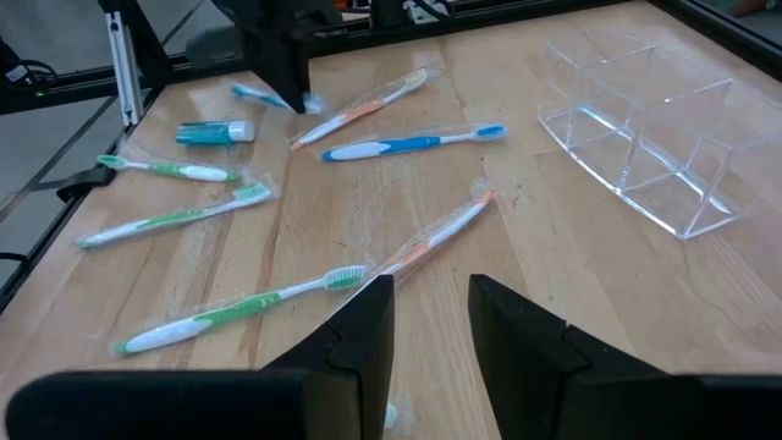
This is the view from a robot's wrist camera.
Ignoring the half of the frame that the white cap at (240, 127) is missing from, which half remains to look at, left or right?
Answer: left
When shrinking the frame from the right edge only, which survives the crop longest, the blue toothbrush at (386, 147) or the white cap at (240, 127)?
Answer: the white cap
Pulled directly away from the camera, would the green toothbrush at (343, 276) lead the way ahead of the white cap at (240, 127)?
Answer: no
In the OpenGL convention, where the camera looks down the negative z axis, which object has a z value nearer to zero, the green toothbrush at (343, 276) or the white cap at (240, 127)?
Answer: the green toothbrush
